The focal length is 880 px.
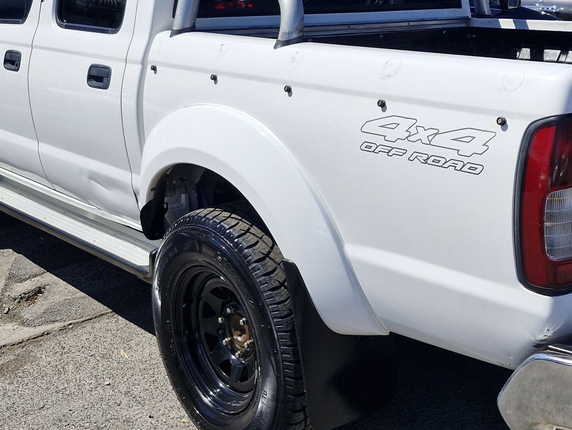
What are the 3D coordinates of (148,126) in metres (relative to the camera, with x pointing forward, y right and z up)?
(3.42, -0.51, 0.34)

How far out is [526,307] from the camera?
2.15m

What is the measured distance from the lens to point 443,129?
2217mm

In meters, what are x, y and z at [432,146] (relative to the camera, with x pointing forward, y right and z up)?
(2.25, 0.38, 0.18)

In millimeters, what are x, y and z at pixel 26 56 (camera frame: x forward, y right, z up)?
(4232, -1181, 733)

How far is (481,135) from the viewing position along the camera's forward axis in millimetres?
2140

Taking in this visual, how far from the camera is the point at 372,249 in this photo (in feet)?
8.17

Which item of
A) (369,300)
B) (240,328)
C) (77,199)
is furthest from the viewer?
(77,199)

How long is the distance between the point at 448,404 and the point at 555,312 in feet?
4.74

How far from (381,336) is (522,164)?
0.97 meters

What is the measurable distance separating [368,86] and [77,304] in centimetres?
274

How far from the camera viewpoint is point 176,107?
3.23 meters

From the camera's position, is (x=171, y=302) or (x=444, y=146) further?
(x=171, y=302)

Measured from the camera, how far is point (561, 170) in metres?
2.05

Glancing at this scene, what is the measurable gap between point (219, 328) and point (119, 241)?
2.68ft

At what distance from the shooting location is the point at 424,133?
227 centimetres

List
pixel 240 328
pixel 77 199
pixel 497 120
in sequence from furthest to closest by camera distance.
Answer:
pixel 77 199
pixel 240 328
pixel 497 120

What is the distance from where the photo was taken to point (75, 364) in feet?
13.2

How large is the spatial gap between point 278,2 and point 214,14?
0.95 ft

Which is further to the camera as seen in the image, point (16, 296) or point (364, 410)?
point (16, 296)

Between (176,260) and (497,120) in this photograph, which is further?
(176,260)

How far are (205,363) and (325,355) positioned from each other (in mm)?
657

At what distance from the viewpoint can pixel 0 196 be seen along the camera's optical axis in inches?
186
